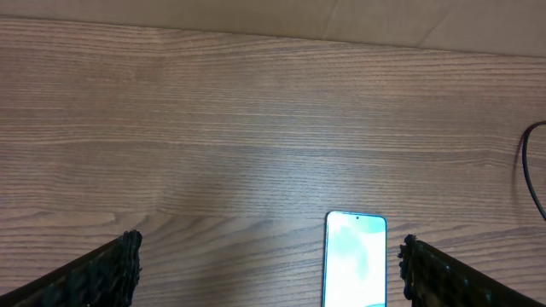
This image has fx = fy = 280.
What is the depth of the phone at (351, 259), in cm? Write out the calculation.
Actual size ≈ 7.5 cm
Opposite edges: (324, 259), (385, 259)
Apparent size = 385 - 324 = 61 px
Depth = focal length × actual size / apparent size = 280 × 7.5 / 61 = 34.4 cm
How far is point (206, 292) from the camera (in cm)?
31.9
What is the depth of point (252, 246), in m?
0.334
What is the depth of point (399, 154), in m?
0.373
